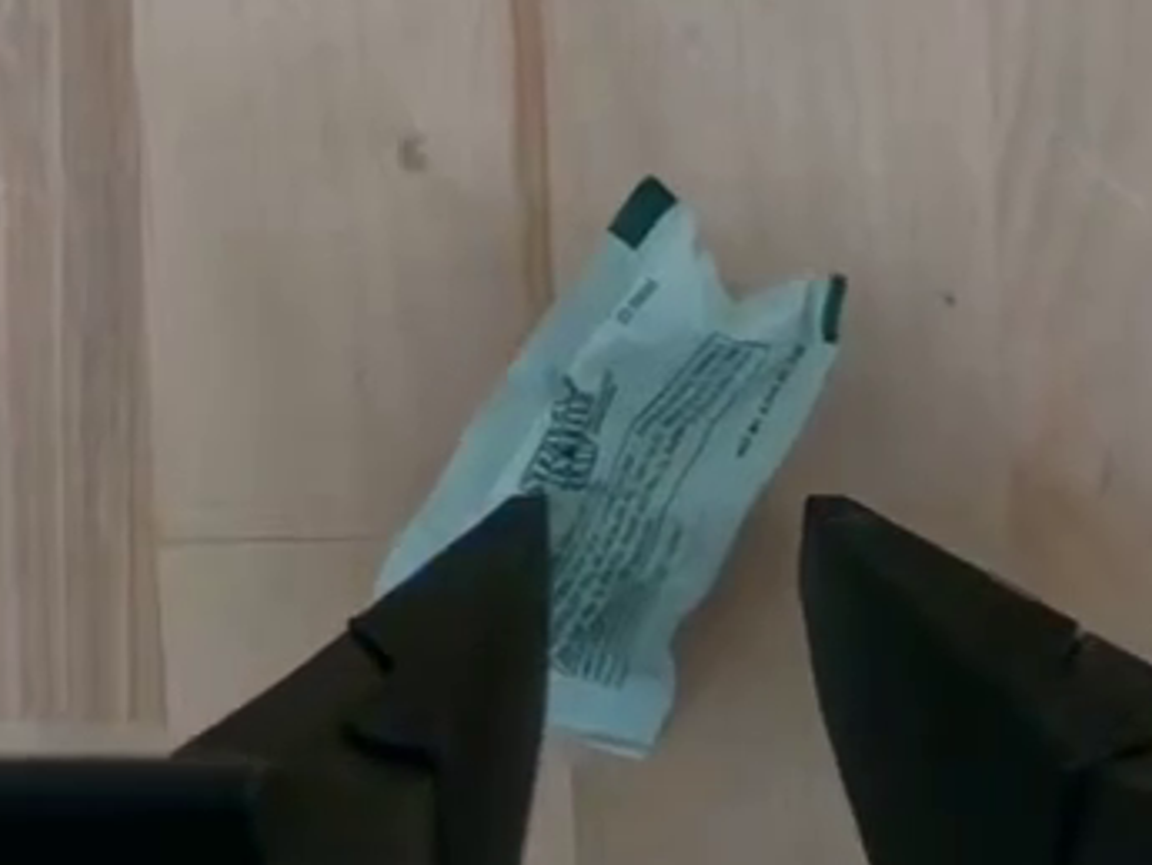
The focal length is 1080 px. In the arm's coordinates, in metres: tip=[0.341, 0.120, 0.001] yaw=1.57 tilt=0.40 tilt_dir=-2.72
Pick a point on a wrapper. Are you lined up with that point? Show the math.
Wrapper: pixel (612, 632)
Spot straight below the gripper: (677, 538)
Offset right in the picture ≈ -0.006 m
Offset up in the picture ≈ -0.008 m
Picture right, in the arm's axes = (cos(yaw), sin(yaw)) = (cos(1.57), sin(1.57)) = (0.001, 1.000)
Picture up, in the arm's axes = (-sin(yaw), cos(yaw)) = (-1.000, 0.001)
Move = offset right × picture right + offset up × picture up = -0.006 × (0.001, 1.000) + (-0.008) × (-1.000, 0.001) = (0.008, -0.006) m
New position = tip + move = (0.341, 0.120) + (0.008, -0.006) = (0.349, 0.114) m
Length of the move = √(0.008² + (-0.006)²) = 0.010 m
Lined up (within 0.02 m)? 0.010 < 0.02, so yes
